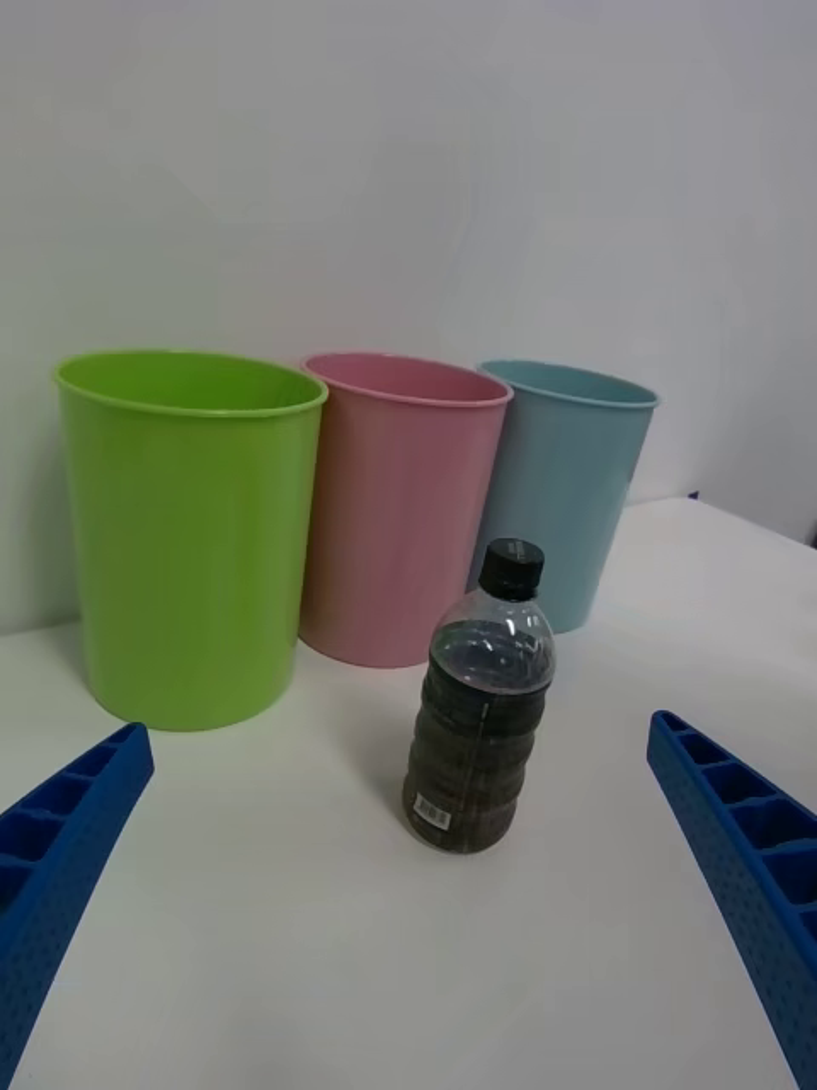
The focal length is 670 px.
Quick check: width of the lime green bin located at x=186, y=530?
14.6 cm, roughly.

longest dimension the lime green bin located at x=186, y=530
I'd put the lime green bin located at x=186, y=530 at 26.9 cm.

Find the distance between the lime green bin located at x=186, y=530 and the pink bin located at x=402, y=501.
The distance is about 15.9 cm.

What's the distance to the pink bin located at x=402, y=501 from the camera position?
It's 48.1 cm away.

